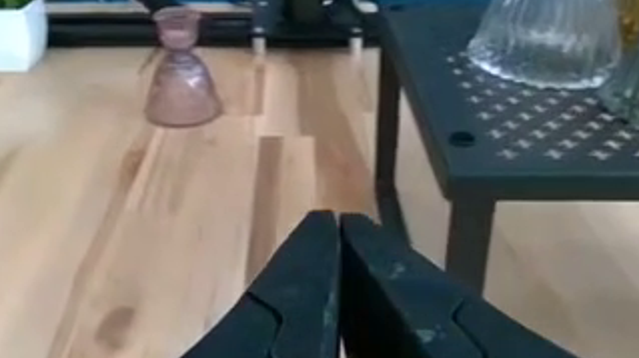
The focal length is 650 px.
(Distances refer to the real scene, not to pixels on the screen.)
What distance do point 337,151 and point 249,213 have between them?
10.7 cm

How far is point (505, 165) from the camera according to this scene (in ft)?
0.730

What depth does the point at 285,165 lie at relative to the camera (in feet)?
1.613

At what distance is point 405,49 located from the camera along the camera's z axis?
324mm

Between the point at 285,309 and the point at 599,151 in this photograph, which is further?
the point at 599,151

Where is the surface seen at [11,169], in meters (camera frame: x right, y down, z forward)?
(-0.233, -0.007, 0.478)

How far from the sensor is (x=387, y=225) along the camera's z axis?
424 mm

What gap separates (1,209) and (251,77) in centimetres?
28.5

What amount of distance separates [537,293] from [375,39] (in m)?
0.407

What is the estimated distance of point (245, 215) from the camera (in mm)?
435

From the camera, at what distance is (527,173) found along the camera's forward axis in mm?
219

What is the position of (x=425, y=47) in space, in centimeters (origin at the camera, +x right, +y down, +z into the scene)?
(5.3, -6.6, 32.4)

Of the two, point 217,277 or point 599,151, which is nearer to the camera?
point 599,151

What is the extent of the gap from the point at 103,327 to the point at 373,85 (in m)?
0.375

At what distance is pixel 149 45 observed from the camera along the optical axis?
28.34 inches

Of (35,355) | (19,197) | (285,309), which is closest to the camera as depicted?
(285,309)

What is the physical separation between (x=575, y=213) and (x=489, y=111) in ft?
0.719

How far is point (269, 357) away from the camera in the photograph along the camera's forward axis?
62 millimetres

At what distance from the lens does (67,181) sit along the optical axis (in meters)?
0.463

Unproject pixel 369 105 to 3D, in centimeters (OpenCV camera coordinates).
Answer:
(4.5, -6.8, 58.9)

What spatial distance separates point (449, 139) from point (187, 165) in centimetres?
29.1

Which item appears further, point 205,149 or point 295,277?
point 205,149

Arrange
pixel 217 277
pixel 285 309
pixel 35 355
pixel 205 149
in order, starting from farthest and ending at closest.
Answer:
1. pixel 205 149
2. pixel 217 277
3. pixel 35 355
4. pixel 285 309
